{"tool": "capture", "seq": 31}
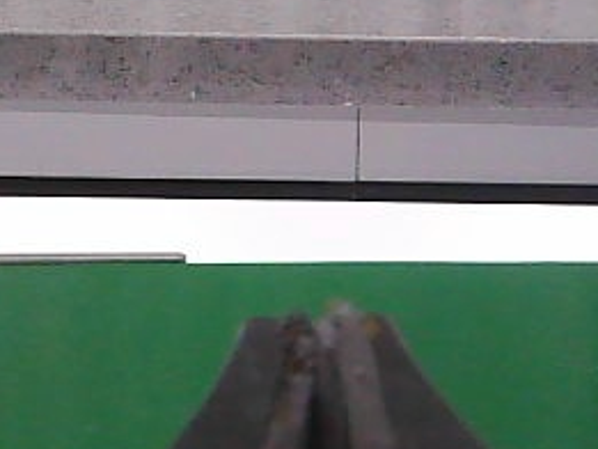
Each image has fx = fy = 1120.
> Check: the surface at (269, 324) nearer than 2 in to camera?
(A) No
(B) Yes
(A)
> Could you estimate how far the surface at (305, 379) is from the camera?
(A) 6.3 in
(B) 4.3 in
(B)
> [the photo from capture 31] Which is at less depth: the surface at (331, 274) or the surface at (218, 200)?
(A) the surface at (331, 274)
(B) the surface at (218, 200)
(A)
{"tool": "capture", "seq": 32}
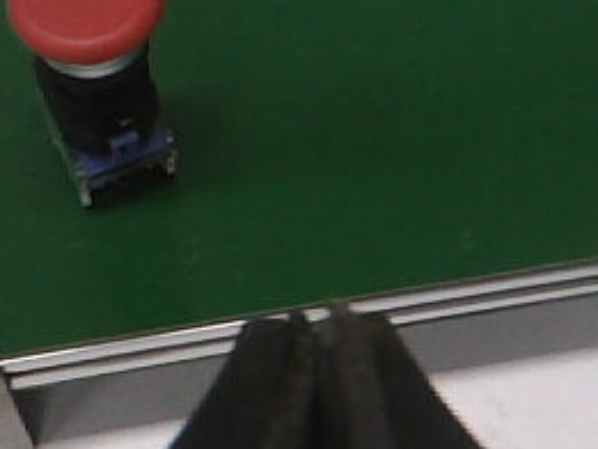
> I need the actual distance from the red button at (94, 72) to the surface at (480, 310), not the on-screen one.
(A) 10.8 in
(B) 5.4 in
(B)
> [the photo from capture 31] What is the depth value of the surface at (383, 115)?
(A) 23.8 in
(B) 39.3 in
(A)
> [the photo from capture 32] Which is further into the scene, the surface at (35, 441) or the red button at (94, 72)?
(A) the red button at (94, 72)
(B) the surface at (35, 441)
(B)
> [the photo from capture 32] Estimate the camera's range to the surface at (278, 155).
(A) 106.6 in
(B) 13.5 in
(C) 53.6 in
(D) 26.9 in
(B)
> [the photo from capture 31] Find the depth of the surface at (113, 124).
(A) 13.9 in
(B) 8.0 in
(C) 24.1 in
(C)
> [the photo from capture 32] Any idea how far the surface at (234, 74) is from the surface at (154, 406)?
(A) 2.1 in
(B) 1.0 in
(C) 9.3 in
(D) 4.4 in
(D)
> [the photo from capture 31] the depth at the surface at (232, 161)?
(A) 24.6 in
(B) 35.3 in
(A)
